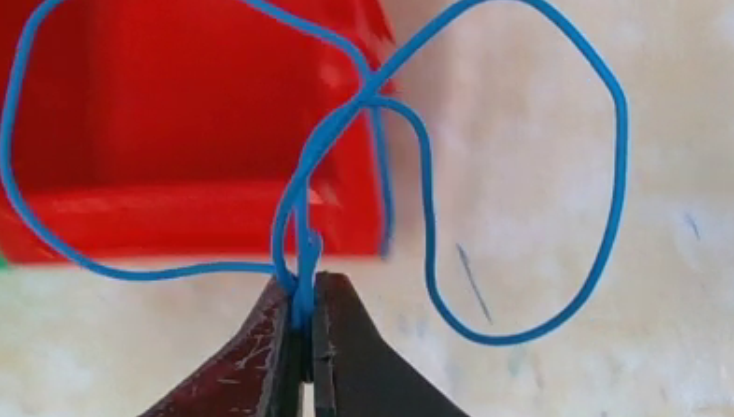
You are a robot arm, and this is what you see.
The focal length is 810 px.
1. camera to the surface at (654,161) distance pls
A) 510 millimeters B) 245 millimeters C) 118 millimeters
B
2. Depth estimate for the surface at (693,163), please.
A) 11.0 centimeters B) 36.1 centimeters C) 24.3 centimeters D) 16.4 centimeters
C
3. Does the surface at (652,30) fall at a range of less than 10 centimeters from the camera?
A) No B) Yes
A
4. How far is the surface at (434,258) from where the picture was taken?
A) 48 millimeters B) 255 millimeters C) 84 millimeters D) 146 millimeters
B
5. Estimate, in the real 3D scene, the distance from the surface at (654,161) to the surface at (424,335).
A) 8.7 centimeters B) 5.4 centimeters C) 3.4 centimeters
A
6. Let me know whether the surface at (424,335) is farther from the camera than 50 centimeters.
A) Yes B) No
B
